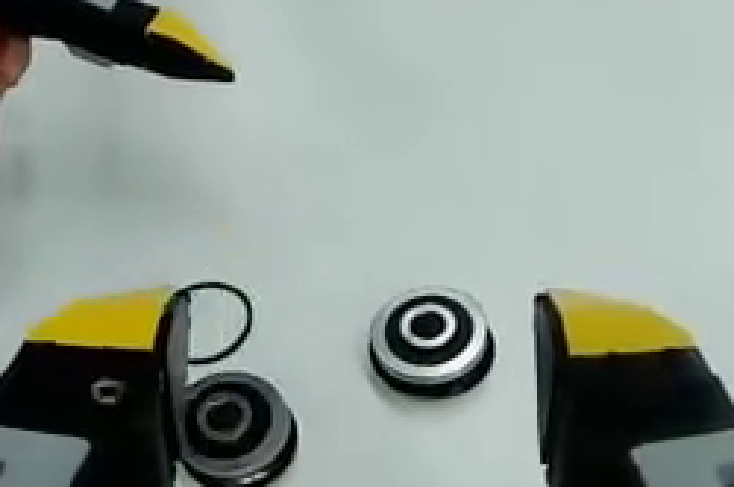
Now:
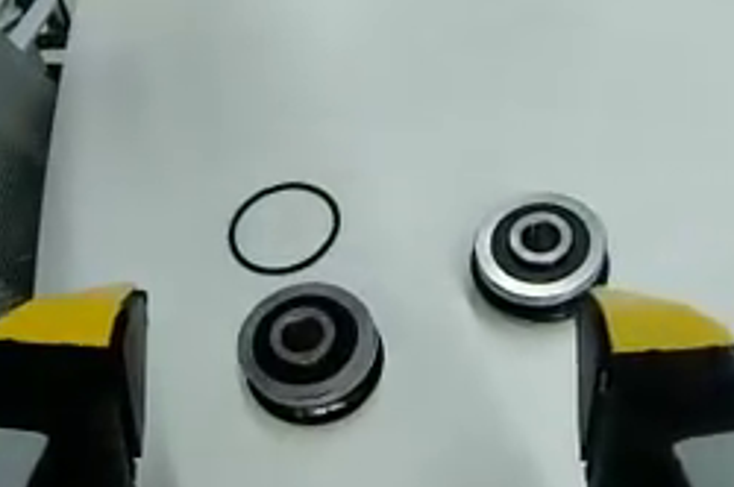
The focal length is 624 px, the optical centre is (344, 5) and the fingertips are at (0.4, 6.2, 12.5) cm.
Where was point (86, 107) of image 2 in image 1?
[17, 208]
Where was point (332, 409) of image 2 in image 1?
[256, 478]
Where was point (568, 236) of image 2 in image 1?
[452, 322]
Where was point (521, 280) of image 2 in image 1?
[415, 363]
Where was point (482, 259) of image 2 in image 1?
[379, 347]
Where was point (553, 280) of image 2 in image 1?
[444, 361]
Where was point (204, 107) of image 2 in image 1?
[127, 209]
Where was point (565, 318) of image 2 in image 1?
[461, 389]
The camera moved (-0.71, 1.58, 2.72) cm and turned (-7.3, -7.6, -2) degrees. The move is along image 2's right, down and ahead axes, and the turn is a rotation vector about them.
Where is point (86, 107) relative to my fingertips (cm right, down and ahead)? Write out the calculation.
In image 1: (17, 208)
Lens distortion: too large to triangulate
Depth by eye ~ 31.3 cm
Right of the camera ~ -13.9 cm
Down from the camera ~ 5.5 cm
Offset = (right, down, depth) - fingertips = (-13.9, 5.5, 31.3) - (0.4, 6.2, 12.5) = (-14.3, -0.7, 18.8) cm
Between the fingers? no
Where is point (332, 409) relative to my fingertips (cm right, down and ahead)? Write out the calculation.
In image 1: (256, 478)
Lens distortion: too large to triangulate
Depth by eye ~ 14.9 cm
Right of the camera ~ -0.3 cm
Down from the camera ~ 11.4 cm
Offset = (right, down, depth) - fingertips = (-0.3, 11.4, 14.9) - (0.4, 6.2, 12.5) = (-0.7, 5.2, 2.4) cm
Between the fingers? no
